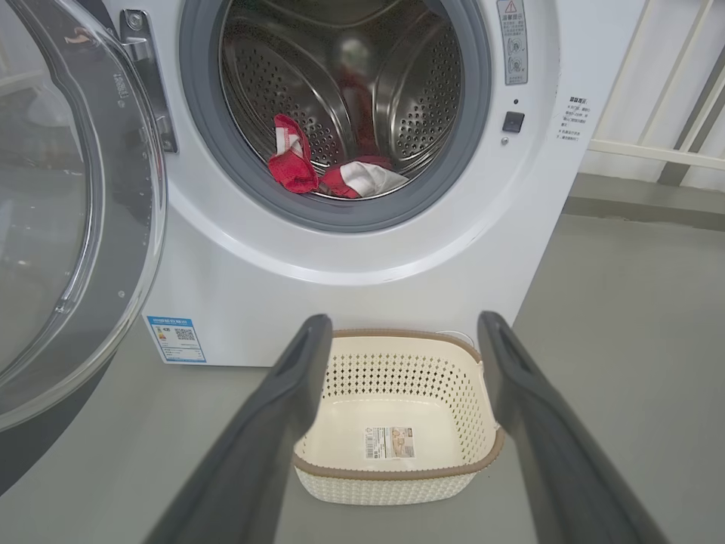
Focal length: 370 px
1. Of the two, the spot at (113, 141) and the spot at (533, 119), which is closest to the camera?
The spot at (113, 141)
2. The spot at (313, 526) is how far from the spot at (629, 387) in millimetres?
619 mm
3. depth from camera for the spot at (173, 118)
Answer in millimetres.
415 mm
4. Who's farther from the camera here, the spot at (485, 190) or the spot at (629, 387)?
The spot at (629, 387)
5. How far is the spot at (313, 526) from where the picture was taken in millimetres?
492 mm
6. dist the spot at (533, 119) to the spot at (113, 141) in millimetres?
408 mm
